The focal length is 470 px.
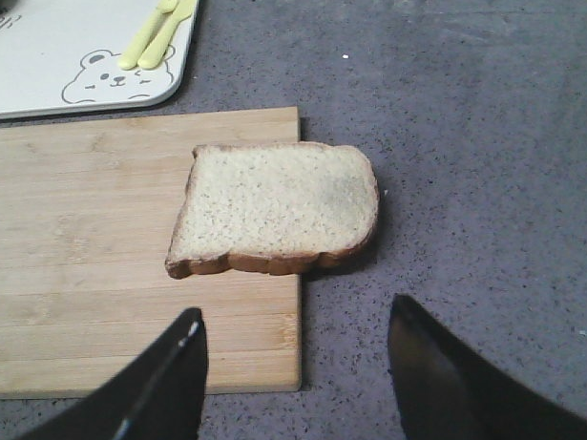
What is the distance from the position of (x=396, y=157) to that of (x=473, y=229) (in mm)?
87

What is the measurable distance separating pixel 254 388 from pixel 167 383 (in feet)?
0.660

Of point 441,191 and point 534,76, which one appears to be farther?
point 534,76

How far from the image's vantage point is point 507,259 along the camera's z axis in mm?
314

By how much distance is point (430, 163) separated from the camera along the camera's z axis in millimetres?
373

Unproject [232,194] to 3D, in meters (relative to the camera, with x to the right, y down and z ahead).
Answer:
(-0.044, -0.018, 0.334)

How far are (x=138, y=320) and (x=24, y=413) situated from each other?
0.273 ft

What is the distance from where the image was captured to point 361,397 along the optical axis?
0.272 m

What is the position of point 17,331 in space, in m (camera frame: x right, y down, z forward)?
(-0.176, 0.071, 0.303)

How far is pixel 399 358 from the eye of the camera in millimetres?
104

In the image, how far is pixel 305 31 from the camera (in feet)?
1.666

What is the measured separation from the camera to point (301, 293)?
1.041 feet

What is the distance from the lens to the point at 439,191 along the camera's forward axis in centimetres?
35.5

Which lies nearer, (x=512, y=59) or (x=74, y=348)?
(x=74, y=348)

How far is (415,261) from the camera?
1.054ft

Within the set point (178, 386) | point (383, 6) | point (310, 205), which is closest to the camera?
point (178, 386)

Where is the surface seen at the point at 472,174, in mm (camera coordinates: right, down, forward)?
(137, -35, 361)

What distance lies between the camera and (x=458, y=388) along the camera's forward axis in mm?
74

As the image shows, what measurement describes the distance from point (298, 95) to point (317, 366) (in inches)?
10.22

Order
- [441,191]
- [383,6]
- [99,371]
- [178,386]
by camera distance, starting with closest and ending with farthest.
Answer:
[178,386], [99,371], [441,191], [383,6]

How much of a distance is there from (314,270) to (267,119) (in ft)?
0.483

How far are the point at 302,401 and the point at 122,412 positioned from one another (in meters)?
0.218

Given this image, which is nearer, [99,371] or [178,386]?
[178,386]
